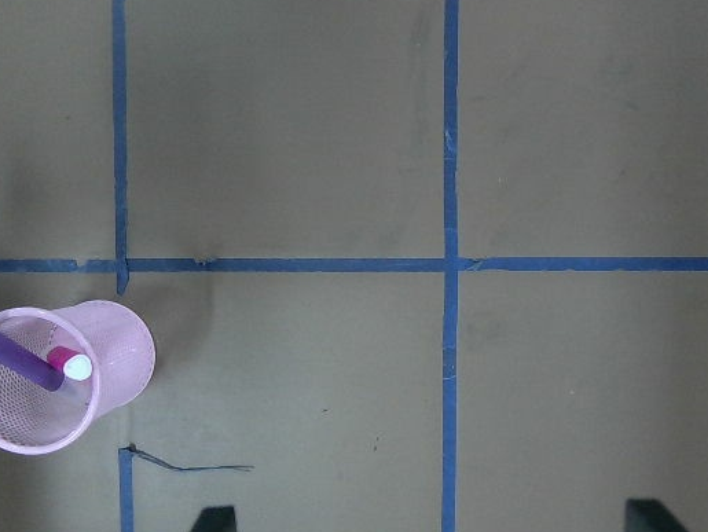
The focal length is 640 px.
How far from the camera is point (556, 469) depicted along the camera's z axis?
1.540 ft

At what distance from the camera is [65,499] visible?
0.498 meters

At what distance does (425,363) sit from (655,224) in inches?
7.72

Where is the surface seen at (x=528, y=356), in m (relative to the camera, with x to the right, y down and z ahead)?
(0.130, 0.067, 0.469)

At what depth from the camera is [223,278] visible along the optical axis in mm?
483

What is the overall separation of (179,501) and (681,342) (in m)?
0.396

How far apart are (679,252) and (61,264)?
1.509 feet

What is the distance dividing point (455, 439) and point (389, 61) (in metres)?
0.284

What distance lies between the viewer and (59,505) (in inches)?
19.61

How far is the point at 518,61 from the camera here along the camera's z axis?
0.463 meters

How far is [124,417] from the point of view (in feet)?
1.614

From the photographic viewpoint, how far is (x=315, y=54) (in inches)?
18.64

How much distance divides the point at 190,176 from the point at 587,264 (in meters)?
0.301

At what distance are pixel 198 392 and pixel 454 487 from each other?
20.6 centimetres

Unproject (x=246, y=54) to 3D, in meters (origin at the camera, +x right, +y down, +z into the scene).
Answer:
(-0.078, -0.155, 0.477)

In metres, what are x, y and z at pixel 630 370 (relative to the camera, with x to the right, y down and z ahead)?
(0.204, 0.077, 0.463)

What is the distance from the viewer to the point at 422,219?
471 millimetres

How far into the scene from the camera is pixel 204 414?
1.600 feet
